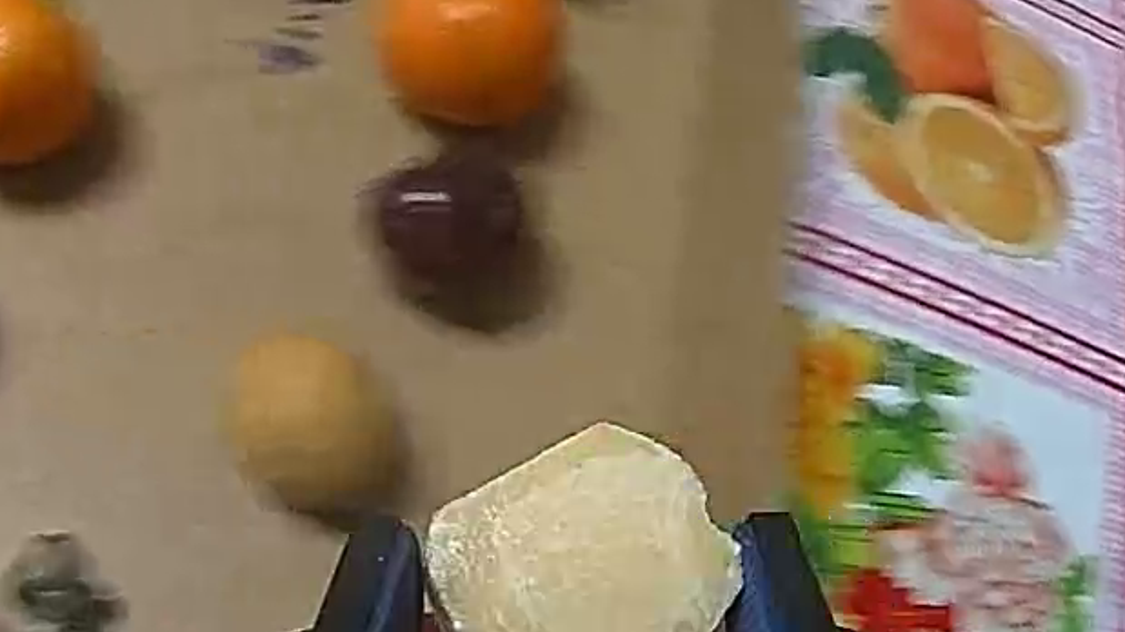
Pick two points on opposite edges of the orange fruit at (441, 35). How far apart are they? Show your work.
True size ≈ 3.5 cm
Edges: (375, 35), (562, 35)
Size in pixels = 562 - 375 = 187 px
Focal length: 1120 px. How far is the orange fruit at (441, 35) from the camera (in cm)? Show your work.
Distance = focal length * true size / size in pixels = 1120 * 3.5 / 187 = 21.0 cm
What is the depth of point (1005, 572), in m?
0.203
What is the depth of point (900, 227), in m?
0.245
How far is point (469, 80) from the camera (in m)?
0.206
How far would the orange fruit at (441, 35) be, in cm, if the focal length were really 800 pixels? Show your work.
Distance = focal length * true size / size in pixels = 800 * 3.5 / 187 = 15.0 cm
